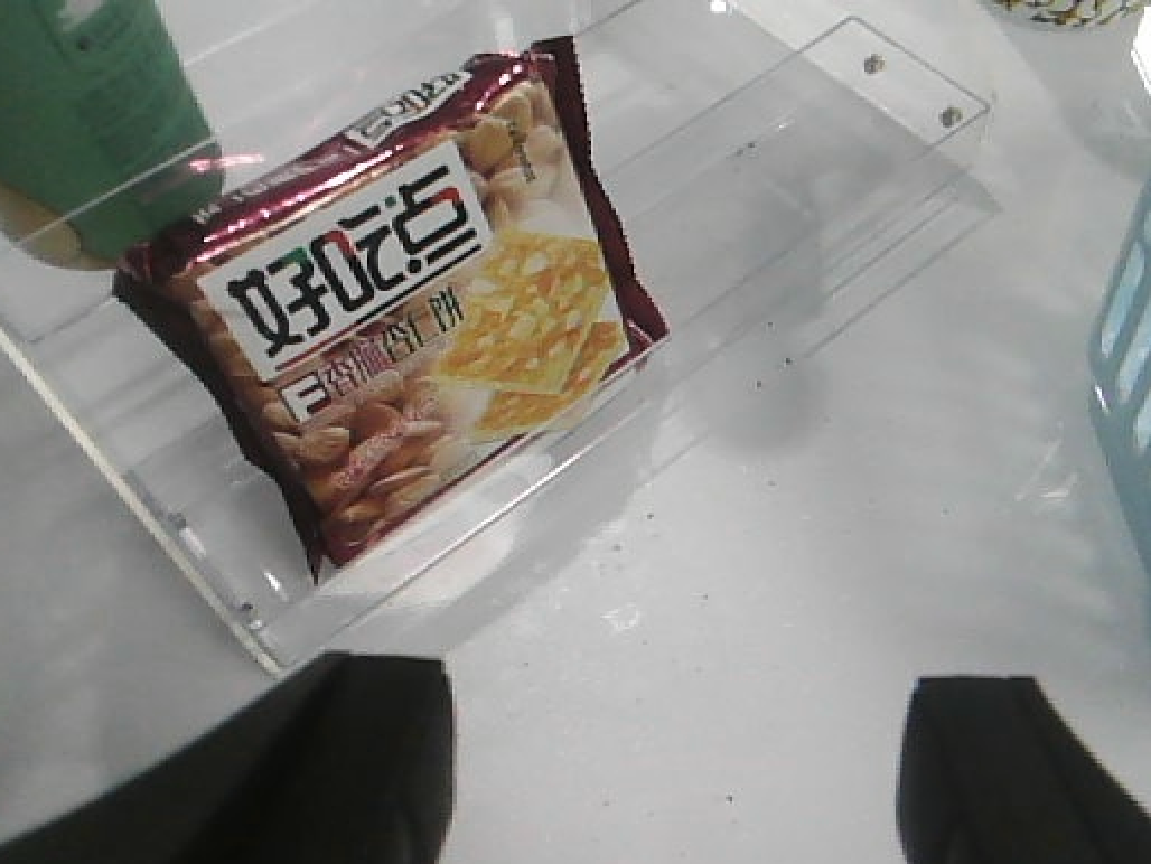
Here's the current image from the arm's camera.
true width of the snack bag: 5 inches
greater camera distance (the green bottle, the snack bag): the snack bag
